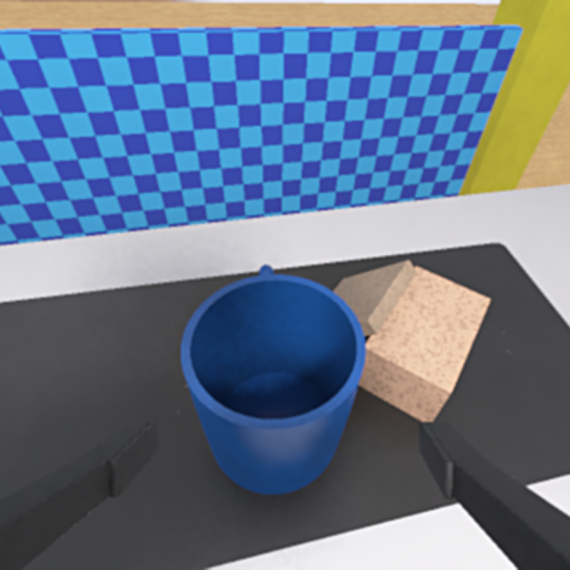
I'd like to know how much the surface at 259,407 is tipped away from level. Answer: 0°.
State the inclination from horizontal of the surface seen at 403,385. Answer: 90°.
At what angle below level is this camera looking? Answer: 48°.
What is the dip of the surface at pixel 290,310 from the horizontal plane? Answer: 89°.
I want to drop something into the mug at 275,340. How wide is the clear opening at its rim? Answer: 3.5 in.
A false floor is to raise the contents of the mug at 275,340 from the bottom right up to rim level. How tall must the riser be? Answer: 4.2 in.
